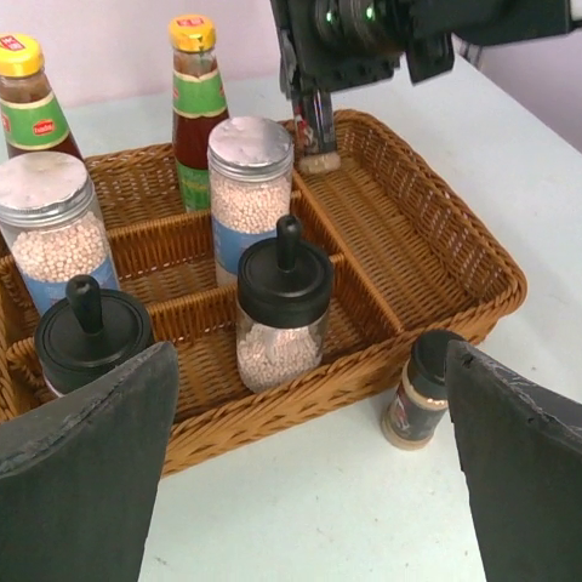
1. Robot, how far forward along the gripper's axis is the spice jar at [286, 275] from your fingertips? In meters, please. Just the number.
0.134
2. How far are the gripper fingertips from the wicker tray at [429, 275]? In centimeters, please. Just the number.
35.9
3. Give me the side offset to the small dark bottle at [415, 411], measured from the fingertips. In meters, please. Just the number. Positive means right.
0.067
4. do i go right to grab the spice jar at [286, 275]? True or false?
false
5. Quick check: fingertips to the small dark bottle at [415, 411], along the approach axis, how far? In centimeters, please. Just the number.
7.8
